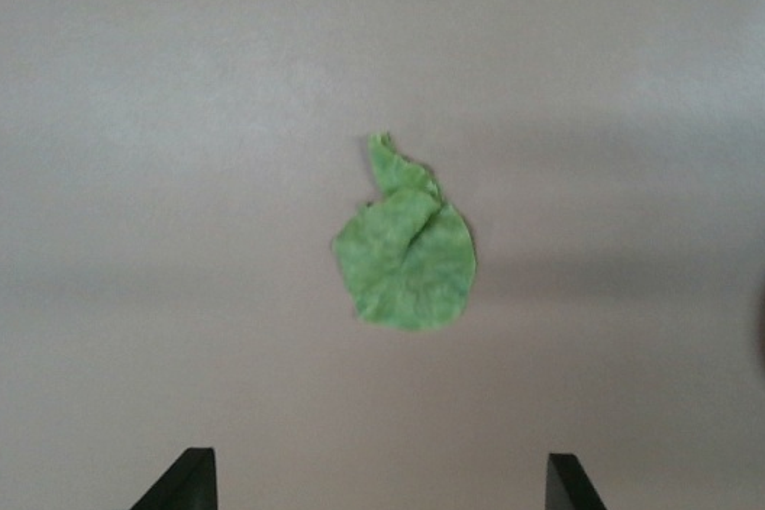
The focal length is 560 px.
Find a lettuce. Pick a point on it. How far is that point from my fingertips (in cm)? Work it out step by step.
Where the fingertips would meet: at (382, 480), depth ≈ 16.4 cm
Lettuce: at (406, 244), depth ≈ 41.1 cm
Forward = object depth - fingertip depth = 41.1 - 16.4 = 24.7 cm
Right of the fingertips ≈ 0.2 cm
Down from the fingertips ≈ -8.0 cm
Straight-line distance = √(forward² + right² + down²) = √(24.7² + 0.2² + (-8.0)²) = 26.0 cm
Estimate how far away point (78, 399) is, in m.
0.458
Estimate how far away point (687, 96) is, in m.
0.395
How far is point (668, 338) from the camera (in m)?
0.440
